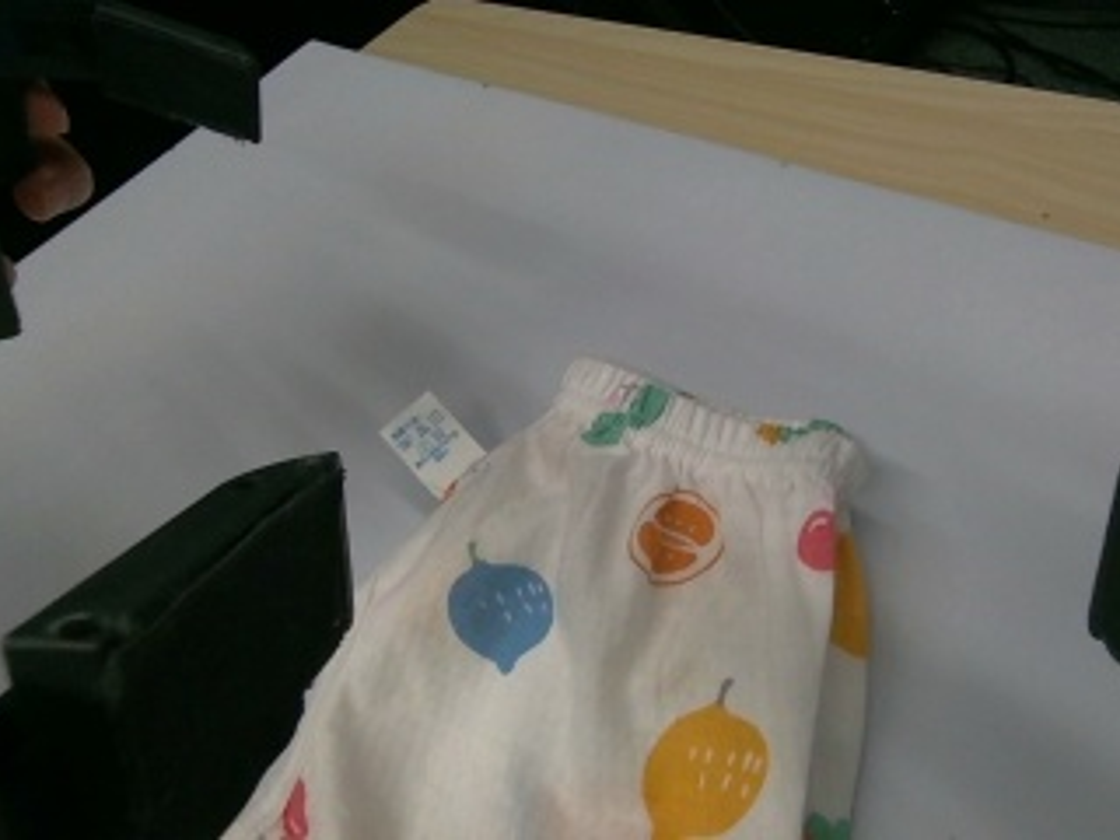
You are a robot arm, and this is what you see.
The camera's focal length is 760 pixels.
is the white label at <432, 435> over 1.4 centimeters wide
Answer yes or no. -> Yes
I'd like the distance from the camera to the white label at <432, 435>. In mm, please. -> 244
